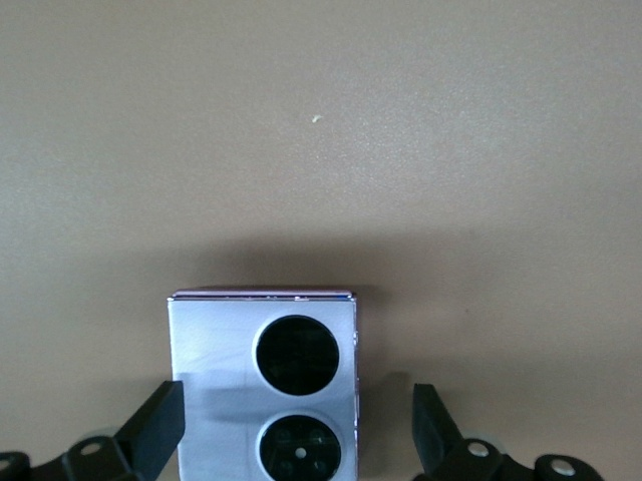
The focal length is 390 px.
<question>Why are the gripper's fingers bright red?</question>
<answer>They aren't red; they're black.</answer>
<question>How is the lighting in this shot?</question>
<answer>Fairly dim and uneven, with soft shadows.</answer>
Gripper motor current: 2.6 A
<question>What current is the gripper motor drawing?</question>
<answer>The gripper motor is drawing 2.6 A.</answer>
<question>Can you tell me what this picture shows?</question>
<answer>A pale, silvery-lilac phone with two round black lenses lies on a plain beige surface between the two black fingers of a gripper.</answer>
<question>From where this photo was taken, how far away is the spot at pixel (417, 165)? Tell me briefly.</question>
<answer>The spot at pixel (417, 165) appears at a camera distance of 6.1 inches.</answer>
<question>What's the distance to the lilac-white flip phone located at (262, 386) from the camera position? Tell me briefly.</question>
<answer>The lilac-white flip phone located at (262, 386) lies at roughly 6.0 inches from the camera.</answer>
